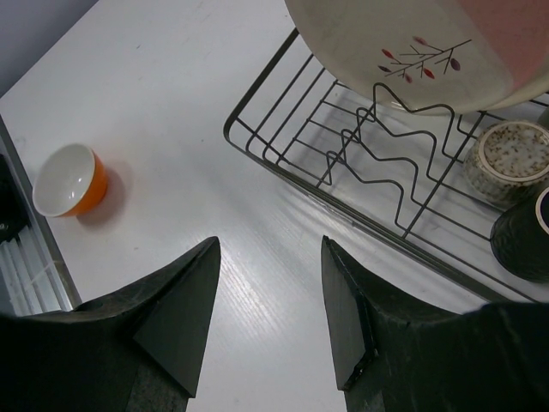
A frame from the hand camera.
For the cream plate at (461, 55) versus the dark cup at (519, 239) in the camera frame, the vertical direction is up.
Relative to the sprig drawing, the dark cup is on the right in the image.
In this shot, the vertical image direction of the dark cup with respect to the sprig drawing is down.
To be horizontally centred in the photo, the cream plate at (461, 55) would need to move left.
